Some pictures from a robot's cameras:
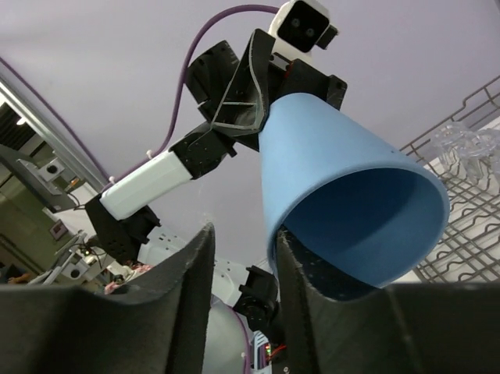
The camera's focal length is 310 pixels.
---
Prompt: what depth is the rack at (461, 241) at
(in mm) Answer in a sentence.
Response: The rack at (461, 241) lies at roughly 496 mm from the camera.

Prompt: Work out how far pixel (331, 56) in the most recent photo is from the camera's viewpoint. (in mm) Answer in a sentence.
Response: Pixel (331, 56) in the most recent photo has a depth from the camera of 707 mm.

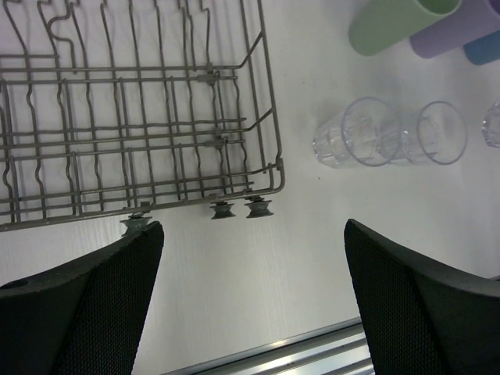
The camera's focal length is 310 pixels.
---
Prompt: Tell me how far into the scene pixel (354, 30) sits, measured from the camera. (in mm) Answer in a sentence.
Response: The distance from the camera to pixel (354, 30) is 444 mm.

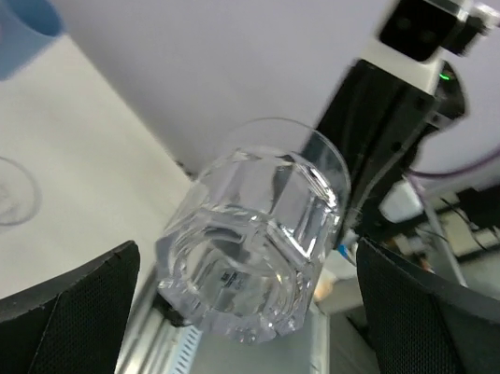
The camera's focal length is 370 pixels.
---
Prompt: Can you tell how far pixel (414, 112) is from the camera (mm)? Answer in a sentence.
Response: Seen from the camera, pixel (414, 112) lies at a depth of 233 mm.

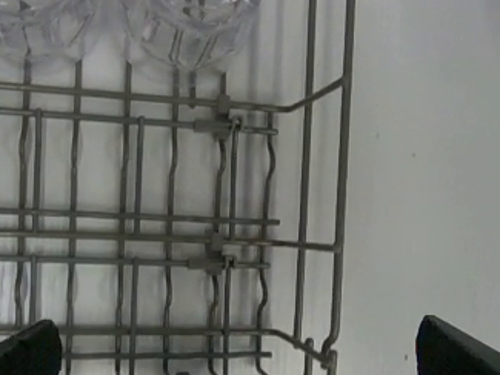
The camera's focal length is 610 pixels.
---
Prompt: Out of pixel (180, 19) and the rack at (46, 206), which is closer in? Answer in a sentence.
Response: Looking at pixel (180, 19) and the rack at (46, 206), the camera sits closer to pixel (180, 19).

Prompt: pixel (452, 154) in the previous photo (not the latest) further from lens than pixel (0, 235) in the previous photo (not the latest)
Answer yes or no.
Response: yes

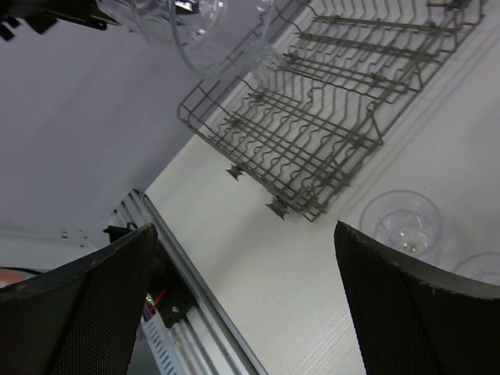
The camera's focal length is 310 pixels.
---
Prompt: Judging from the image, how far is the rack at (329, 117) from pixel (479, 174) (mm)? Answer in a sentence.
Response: The rack at (329, 117) and pixel (479, 174) sit about 258 mm from each other.

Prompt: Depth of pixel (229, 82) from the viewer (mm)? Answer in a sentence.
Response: The depth of pixel (229, 82) is 808 mm.

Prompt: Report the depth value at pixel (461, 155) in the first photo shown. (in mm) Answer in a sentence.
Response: Seen from the camera, pixel (461, 155) in the first photo shown lies at a depth of 530 mm.

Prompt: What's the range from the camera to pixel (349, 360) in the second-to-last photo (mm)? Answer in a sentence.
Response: Pixel (349, 360) in the second-to-last photo appears at a camera distance of 393 mm.

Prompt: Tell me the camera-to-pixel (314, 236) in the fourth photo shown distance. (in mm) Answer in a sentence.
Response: Relative to the camera, pixel (314, 236) in the fourth photo shown sits at a depth of 392 mm.

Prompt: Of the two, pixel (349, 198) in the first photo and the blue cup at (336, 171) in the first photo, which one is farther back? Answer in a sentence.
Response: Checking pixel (349, 198) in the first photo against the blue cup at (336, 171) in the first photo, the farther from the camera turns out to be pixel (349, 198) in the first photo.

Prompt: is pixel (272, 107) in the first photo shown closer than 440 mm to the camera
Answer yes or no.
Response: yes

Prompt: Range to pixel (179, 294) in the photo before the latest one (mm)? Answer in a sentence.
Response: The distance from the camera to pixel (179, 294) in the photo before the latest one is 366 mm.

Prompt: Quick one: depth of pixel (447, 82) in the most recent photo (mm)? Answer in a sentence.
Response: In camera coordinates, pixel (447, 82) in the most recent photo has a depth of 475 mm.

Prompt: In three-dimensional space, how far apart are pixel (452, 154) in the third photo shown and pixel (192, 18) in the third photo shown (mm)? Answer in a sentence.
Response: The distance separating pixel (452, 154) in the third photo shown and pixel (192, 18) in the third photo shown is roughly 618 mm.

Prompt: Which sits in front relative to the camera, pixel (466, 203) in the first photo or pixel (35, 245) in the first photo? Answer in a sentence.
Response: In the depth comparison of pixel (466, 203) in the first photo and pixel (35, 245) in the first photo, the closer one is pixel (466, 203) in the first photo.

